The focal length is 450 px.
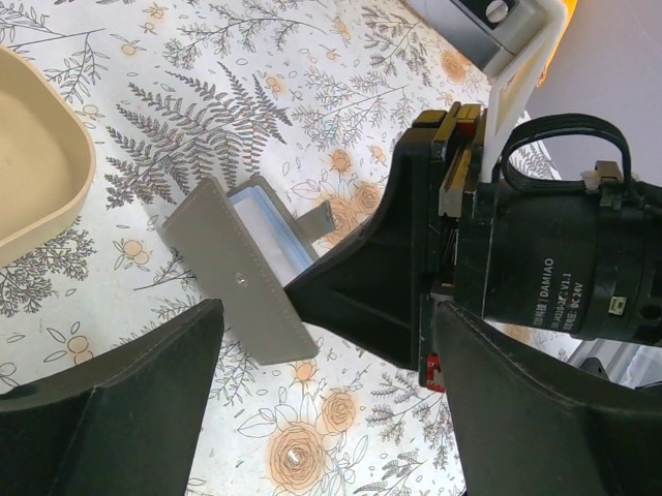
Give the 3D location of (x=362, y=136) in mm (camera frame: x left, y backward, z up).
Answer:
(-28, -396, 99)

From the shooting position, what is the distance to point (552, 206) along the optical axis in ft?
0.489

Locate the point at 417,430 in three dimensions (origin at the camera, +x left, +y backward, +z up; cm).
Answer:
(-6.6, -33.6, -13.9)

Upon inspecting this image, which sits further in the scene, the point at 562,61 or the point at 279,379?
the point at 562,61

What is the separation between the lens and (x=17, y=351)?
21.9 cm

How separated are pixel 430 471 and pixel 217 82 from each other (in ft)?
1.090

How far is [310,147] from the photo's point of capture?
0.360 metres

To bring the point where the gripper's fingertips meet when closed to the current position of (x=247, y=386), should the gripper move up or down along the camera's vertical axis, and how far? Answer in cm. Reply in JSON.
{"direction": "down", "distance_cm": 6.6}

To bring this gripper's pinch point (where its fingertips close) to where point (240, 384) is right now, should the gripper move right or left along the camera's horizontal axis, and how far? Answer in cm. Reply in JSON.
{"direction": "left", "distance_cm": 5.5}

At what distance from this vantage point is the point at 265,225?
31.6 cm

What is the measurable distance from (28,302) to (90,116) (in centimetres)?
11.7

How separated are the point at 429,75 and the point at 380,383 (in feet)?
1.092

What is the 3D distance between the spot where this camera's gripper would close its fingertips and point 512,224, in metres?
0.068

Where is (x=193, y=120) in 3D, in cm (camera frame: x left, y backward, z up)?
(9.5, -31.0, 8.9)

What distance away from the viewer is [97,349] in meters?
0.238

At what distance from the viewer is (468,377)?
113mm

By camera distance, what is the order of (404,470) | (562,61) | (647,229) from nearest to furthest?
(647,229) < (404,470) < (562,61)

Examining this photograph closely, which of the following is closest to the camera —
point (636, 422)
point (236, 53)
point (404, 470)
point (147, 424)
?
point (636, 422)

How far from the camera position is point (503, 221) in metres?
0.152

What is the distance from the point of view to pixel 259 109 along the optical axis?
0.343 metres

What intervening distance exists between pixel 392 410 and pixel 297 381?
83mm

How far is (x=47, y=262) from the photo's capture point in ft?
0.779

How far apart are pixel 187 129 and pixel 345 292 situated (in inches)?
7.07

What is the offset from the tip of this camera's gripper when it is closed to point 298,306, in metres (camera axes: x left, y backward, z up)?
(0.016, -0.072, -0.009)

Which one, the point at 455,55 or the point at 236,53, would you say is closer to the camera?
the point at 236,53

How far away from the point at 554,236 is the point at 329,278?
9.6 cm

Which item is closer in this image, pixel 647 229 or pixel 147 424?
pixel 147 424
